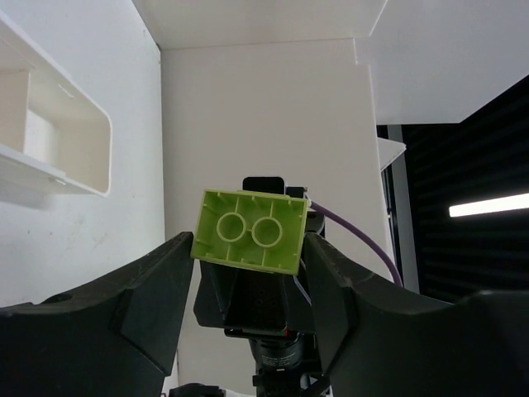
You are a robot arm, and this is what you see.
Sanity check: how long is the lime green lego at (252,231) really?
47 mm

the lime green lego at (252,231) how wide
33 mm

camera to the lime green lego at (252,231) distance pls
137 mm

